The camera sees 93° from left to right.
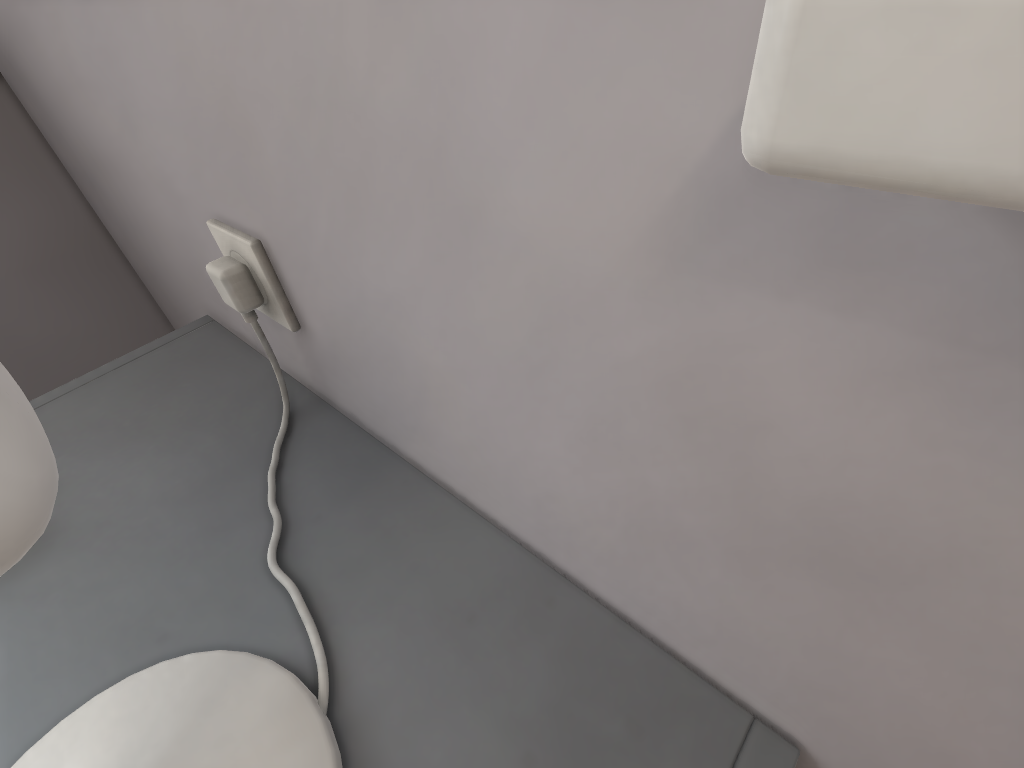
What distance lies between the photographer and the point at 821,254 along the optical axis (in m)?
0.120

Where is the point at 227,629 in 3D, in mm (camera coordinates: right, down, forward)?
(-194, 168, 334)

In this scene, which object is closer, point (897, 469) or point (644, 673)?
point (897, 469)

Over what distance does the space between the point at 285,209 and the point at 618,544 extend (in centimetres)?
28.7

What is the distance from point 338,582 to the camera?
352 millimetres

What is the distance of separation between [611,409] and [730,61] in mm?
128

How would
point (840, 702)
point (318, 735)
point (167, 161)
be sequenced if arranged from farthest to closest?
point (167, 161) → point (318, 735) → point (840, 702)

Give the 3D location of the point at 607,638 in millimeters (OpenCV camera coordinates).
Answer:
(60, 159, 306)

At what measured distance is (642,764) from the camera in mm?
258

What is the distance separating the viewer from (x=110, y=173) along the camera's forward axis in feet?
1.916

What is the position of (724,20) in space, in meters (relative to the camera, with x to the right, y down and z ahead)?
(0.046, -0.079, 0.106)

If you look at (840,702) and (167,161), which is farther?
(167,161)

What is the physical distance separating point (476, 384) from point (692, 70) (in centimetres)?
18.5

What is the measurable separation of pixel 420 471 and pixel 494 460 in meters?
0.129

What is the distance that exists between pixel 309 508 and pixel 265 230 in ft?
0.720

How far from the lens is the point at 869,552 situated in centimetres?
16.0

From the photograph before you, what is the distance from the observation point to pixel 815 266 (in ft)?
0.401

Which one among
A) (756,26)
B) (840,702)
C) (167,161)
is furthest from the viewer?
(167,161)

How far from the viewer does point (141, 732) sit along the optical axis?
0.878ft

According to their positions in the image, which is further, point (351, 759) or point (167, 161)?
point (167, 161)

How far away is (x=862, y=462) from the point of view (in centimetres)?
14.4

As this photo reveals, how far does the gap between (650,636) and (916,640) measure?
0.164 meters

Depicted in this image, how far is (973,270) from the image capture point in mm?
102
